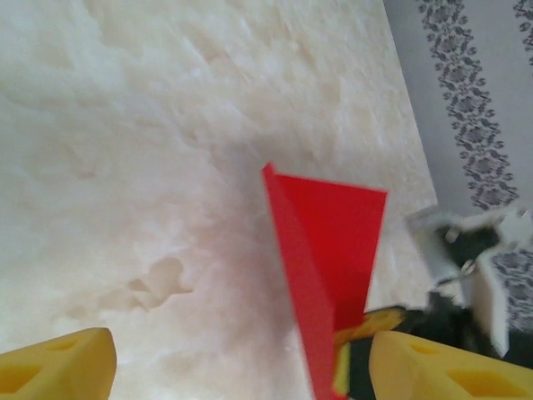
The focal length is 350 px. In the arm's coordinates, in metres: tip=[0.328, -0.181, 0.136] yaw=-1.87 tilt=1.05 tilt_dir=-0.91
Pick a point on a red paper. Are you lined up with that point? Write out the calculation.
Red paper: at (327, 222)
Spot straight below the gripper: (69, 342)
Gap right in the picture ≈ 0.122 m
Gap up in the picture ≈ 0.075 m
Picture right, in the arm's axes = (cos(yaw), sin(yaw)) = (cos(-1.87), sin(-1.87)) = (-0.295, -0.956)
Picture up, in the arm's axes = (-sin(yaw), cos(yaw)) = (0.956, -0.295)
Move = gap right × picture right + gap up × picture up = 0.122 × (-0.295, -0.956) + 0.075 × (0.956, -0.295) = (0.036, -0.139) m
Target = tip + move = (0.328, -0.181) + (0.036, -0.139) = (0.364, -0.320) m
Length of the move = √(0.036² + (-0.139)²) = 0.144 m
Lined up (within 0.02 m)? 0.144 ≥ 0.02, so no
